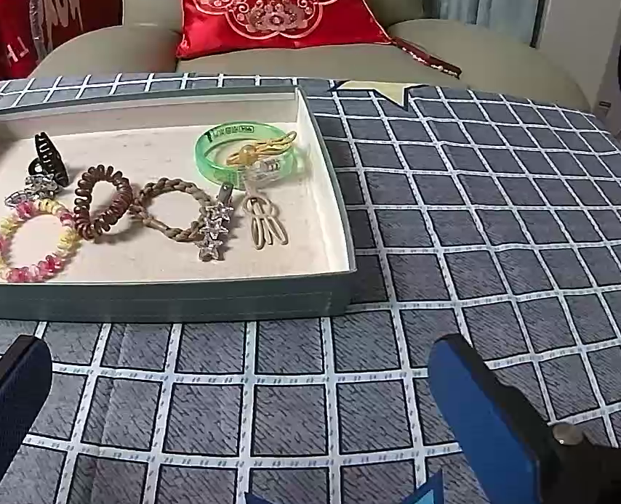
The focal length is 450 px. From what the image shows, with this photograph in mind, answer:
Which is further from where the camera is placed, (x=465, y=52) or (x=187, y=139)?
(x=465, y=52)

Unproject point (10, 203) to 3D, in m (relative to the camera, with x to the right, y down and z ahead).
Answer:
(-0.215, -0.032, 0.270)

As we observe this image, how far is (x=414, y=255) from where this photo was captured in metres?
0.28

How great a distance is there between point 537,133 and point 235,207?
32.4cm

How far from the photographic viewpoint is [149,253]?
257 millimetres

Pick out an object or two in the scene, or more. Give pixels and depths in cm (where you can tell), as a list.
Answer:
- braided brown band (178, 211)
- pastel bead bracelet (33, 240)
- brown coil hair tie (103, 202)
- shallow grey-green tray (120, 298): 20.6 cm
- green bangle (247, 153)

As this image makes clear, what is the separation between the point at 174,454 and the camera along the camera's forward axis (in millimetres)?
178

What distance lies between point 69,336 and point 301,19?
2.471 ft

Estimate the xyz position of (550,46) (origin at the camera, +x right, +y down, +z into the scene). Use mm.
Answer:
(606, -474, 894)

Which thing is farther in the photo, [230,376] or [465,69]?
[465,69]

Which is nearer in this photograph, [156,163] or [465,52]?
[156,163]

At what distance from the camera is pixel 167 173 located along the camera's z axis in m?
0.31

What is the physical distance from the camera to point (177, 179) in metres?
0.30

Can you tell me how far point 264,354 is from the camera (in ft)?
0.72

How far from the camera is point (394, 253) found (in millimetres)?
278

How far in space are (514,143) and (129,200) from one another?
347mm

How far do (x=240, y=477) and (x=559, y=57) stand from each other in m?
1.14

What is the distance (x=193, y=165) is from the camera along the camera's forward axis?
0.32m
